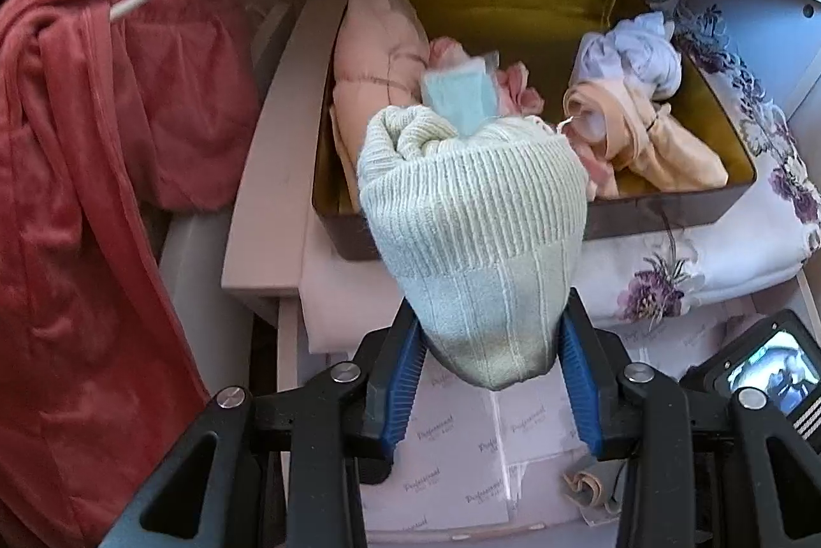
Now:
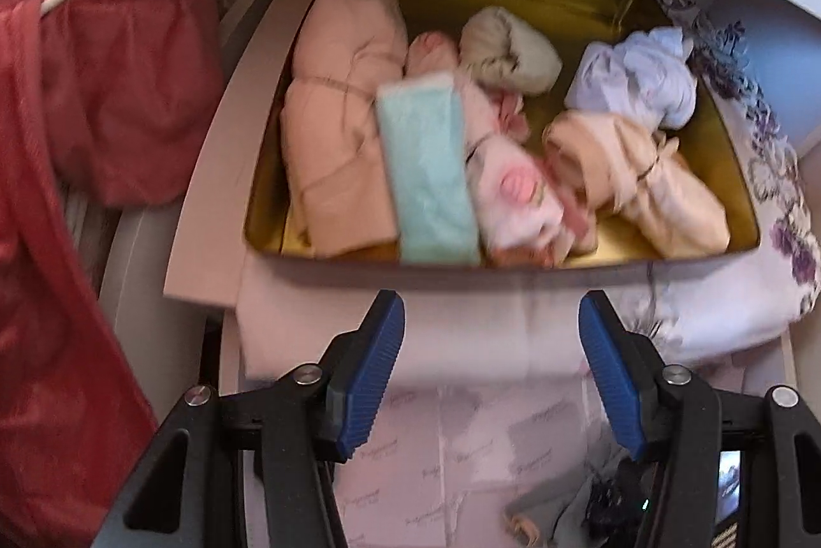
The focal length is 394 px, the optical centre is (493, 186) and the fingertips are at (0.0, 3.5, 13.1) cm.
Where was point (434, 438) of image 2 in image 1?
[488, 411]
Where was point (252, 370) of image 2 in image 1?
[315, 345]
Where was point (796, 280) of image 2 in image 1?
[800, 219]
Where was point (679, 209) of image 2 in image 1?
[682, 154]
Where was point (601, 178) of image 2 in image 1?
[619, 128]
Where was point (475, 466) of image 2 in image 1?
[529, 434]
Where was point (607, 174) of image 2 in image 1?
[624, 123]
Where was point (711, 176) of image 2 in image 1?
[706, 133]
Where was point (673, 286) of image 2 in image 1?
[688, 230]
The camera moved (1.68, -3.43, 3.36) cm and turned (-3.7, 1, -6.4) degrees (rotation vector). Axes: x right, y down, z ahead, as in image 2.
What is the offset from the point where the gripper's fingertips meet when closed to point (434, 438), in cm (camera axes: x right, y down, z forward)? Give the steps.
In image 1: (488, 411)
Lens distortion: too large to triangulate
Estimated depth ≈ 25.6 cm
Right of the camera ≈ -4.5 cm
Down from the camera ≈ 19.4 cm
Offset = (right, down, depth) − fingertips = (-4.5, 19.4, 25.6) − (0.0, 3.5, 13.1) = (-4.5, 15.9, 12.5) cm
Between the fingers? no
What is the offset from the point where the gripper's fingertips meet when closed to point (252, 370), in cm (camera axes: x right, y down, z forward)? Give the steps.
In image 1: (315, 345)
Lens distortion: too large to triangulate
Estimated depth ≈ 17.1 cm
Right of the camera ≈ -13.4 cm
Down from the camera ≈ 10.2 cm
Offset = (right, down, depth) − fingertips = (-13.4, 10.2, 17.1) − (0.0, 3.5, 13.1) = (-13.4, 6.7, 4.0) cm
Between the fingers? no
